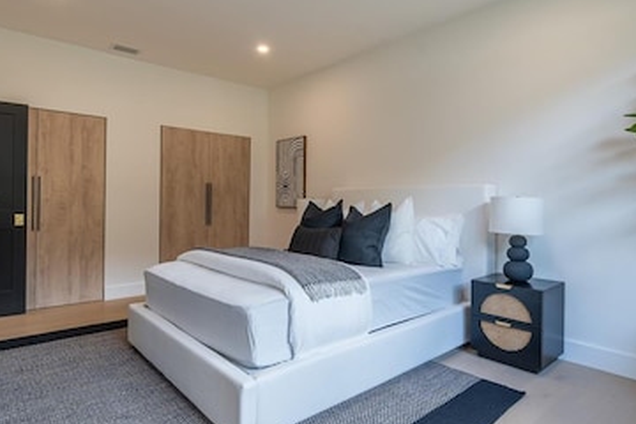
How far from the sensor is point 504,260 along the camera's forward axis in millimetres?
3181

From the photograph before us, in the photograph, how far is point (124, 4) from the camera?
339 cm

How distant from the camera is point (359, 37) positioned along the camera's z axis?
4.04 m

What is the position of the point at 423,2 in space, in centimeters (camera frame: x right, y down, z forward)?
(86, -171, 328)

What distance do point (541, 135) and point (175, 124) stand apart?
4.03 metres

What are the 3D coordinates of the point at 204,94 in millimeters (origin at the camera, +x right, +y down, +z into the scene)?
(-1452, -1517, 5296)

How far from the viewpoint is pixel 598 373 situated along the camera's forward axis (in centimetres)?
264

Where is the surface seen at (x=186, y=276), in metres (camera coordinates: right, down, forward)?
(-0.83, 0.40, 2.65)

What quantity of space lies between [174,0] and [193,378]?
286 cm

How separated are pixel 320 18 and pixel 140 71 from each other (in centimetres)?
238

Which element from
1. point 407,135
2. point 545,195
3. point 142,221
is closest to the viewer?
point 545,195

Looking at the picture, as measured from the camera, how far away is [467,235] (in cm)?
332

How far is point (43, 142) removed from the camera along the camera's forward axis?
419 centimetres

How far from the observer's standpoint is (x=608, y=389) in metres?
2.42

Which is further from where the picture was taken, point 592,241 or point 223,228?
point 223,228

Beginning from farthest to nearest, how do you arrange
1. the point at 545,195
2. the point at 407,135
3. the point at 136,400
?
1. the point at 407,135
2. the point at 545,195
3. the point at 136,400

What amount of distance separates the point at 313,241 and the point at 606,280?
80.6 inches

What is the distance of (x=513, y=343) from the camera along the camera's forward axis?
272 centimetres

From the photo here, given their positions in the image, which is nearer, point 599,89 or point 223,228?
point 599,89

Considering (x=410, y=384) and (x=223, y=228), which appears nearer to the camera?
(x=410, y=384)

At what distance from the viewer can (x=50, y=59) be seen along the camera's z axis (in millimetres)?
4226

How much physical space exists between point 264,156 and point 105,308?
2790 millimetres

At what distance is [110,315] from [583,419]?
3.83 metres
